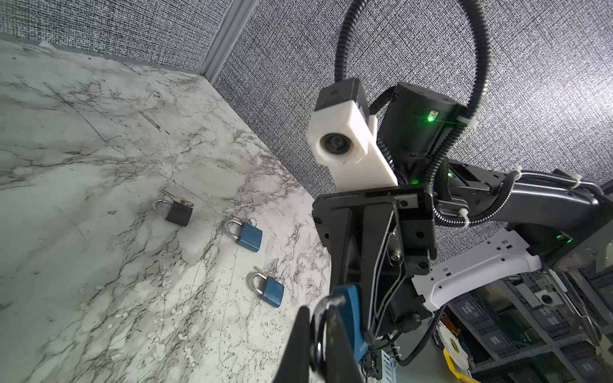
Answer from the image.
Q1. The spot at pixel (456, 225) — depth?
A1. About 246 millimetres.

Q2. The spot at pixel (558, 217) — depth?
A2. About 293 millimetres.

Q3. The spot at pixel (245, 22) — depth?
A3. About 630 millimetres.

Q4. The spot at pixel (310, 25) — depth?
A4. About 596 millimetres.

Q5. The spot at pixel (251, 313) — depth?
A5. About 317 millimetres.

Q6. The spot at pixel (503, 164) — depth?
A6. About 602 millimetres.

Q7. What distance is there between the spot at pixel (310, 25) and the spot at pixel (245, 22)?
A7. About 200 millimetres.

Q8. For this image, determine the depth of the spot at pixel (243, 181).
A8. About 487 millimetres.

